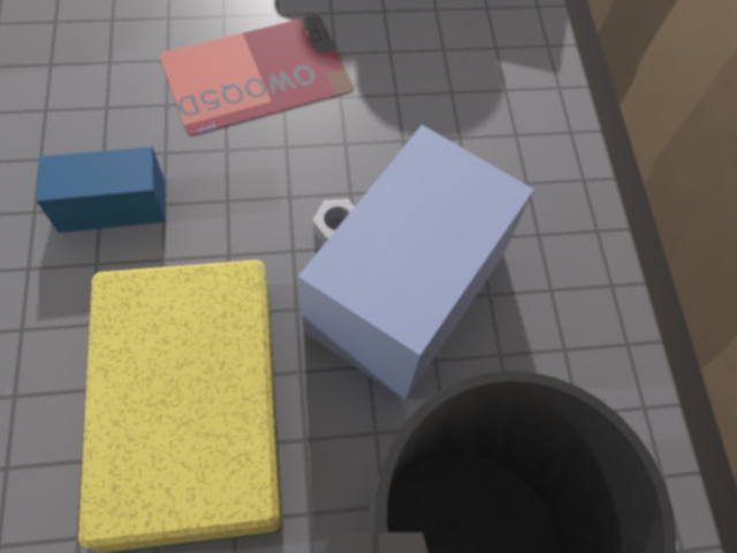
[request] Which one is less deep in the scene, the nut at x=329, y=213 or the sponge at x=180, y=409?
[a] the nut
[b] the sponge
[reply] [b]
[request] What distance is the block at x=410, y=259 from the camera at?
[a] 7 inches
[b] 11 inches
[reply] [b]
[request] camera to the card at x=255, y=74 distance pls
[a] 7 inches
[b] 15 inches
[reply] [b]
